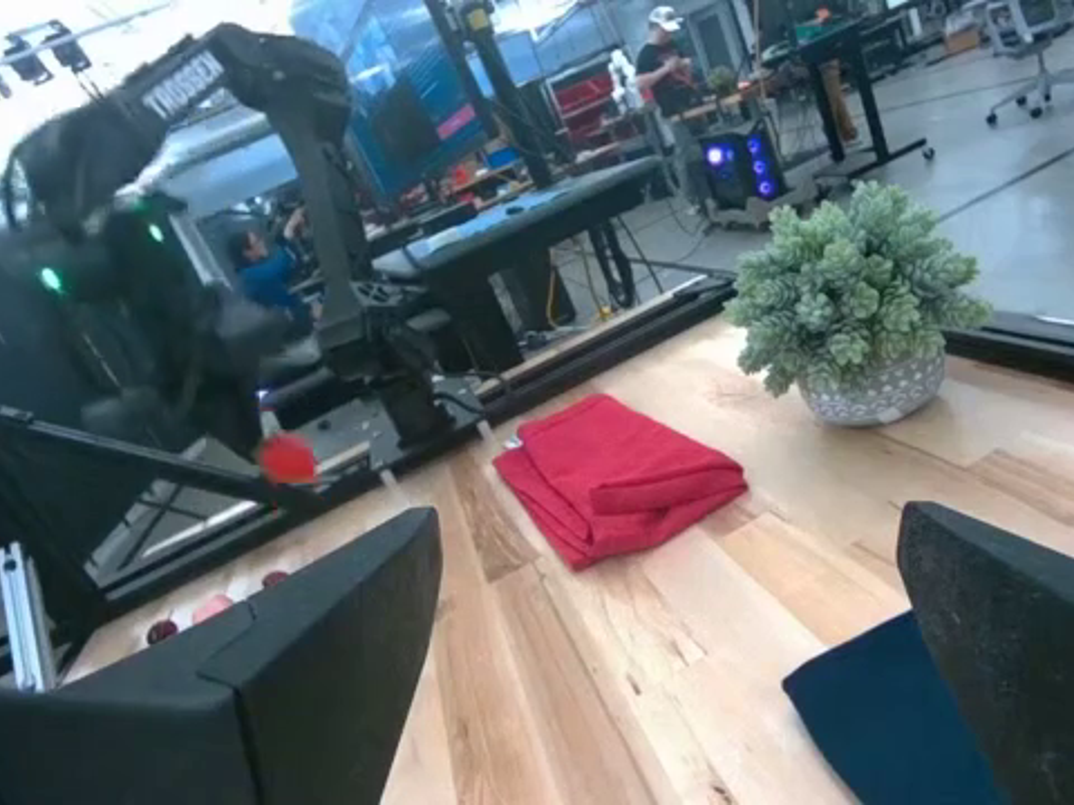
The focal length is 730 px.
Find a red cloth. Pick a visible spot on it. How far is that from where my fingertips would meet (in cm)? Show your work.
Where the fingertips would meet: at (671, 529), depth: about 10.9 cm
Red cloth: at (661, 490), depth: about 46.2 cm
Ahead = object depth - fingertip depth = 46.2 - 10.9 = 35.3 cm
Right of the fingertips: about 2.7 cm
Down from the fingertips: about 3.6 cm
Distance = sqrt(ahead^2 + right^2 + down^2) = sqrt(35.3^2 + 2.7^2 + 3.6^2) = 35.6 cm
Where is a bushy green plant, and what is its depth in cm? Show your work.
Position in the image: (846, 305)
Opposite edges: (736, 322), (958, 253)
Apparent size = sqrt((958 - 736)^2 + (322 - 253)^2) = 232 px
True size: about 13.1 cm
Depth = focal length * true size / apparent size = 730 * 13.1 / 232 = 41.2 cm
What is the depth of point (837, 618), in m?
0.337
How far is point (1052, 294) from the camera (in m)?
2.346
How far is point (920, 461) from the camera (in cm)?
42.1
